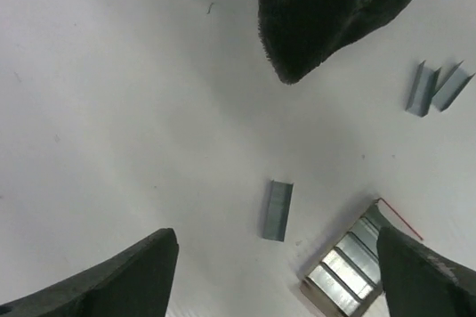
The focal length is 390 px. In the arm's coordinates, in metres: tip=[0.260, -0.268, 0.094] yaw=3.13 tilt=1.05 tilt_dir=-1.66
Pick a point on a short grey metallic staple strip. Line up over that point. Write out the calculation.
Short grey metallic staple strip: at (279, 201)
Where the gripper would land: (260, 240)
Gap right in the image ≈ 0.012 m
Gap up in the image ≈ 0.024 m
Image right, in the arm's axes = (cos(yaw), sin(yaw)) = (cos(3.13), sin(3.13)) = (-1.000, 0.012)
Image up, in the arm's axes = (-sin(yaw), cos(yaw)) = (-0.012, -1.000)
Move = gap right * image right + gap up * image up = 0.012 * (-1.000, 0.012) + 0.024 * (-0.012, -1.000) = (-0.012, -0.024) m
Target = tip + move = (0.260, -0.268) + (-0.012, -0.024) = (0.248, -0.292) m
Length of the move = sqrt((-0.012)^2 + (-0.024)^2) = 0.027 m
Lined up already (within 0.02 m)? 0.027 >= 0.02, so no
